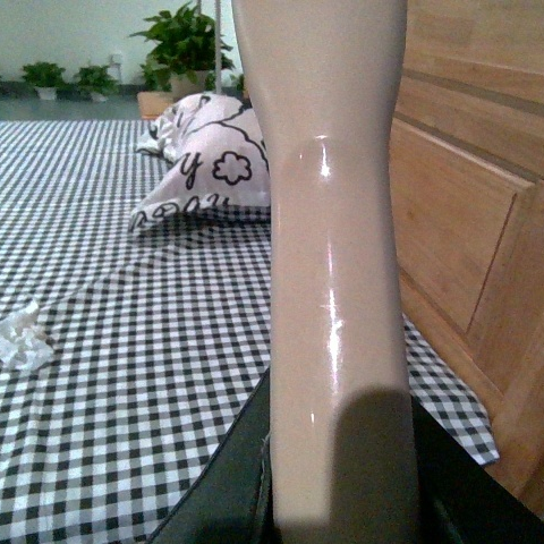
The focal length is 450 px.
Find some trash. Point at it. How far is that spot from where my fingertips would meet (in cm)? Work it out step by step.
Where the fingertips would meet: pixel (322, 378), depth ≈ 10.0 cm
Trash: pixel (20, 339), depth ≈ 51.4 cm
Ahead = object depth - fingertip depth = 51.4 - 10.0 = 41.4 cm
Right of the fingertips ≈ -31.3 cm
Down from the fingertips ≈ 4.9 cm
Total distance = sqrt(ahead^2 + right^2 + down^2) = sqrt(41.4^2 + (-31.3)^2 + 4.9^2) = 52.1 cm
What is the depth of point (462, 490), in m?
0.063
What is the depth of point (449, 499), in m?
0.062
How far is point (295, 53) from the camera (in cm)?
9.2
